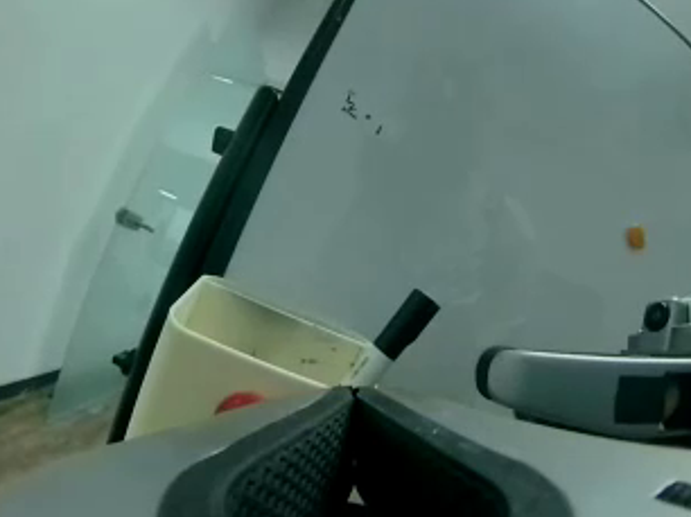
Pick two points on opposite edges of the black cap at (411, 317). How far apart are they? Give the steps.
Actual size ≈ 4.0 cm
Edge pixels: (383, 354), (427, 297)
Apparent size = √((427 - 383)² + (354 - 297)²) = 72 px
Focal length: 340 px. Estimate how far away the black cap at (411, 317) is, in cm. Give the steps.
Depth = focal length · actual size / apparent size = 340 · 4.0 / 72 = 18.9 cm
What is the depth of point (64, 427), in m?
1.358
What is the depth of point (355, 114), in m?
0.322
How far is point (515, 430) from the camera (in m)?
0.071
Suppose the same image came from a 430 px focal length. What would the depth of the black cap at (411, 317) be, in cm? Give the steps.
Depth = focal length · actual size / apparent size = 430 · 4.0 / 72 = 23.9 cm
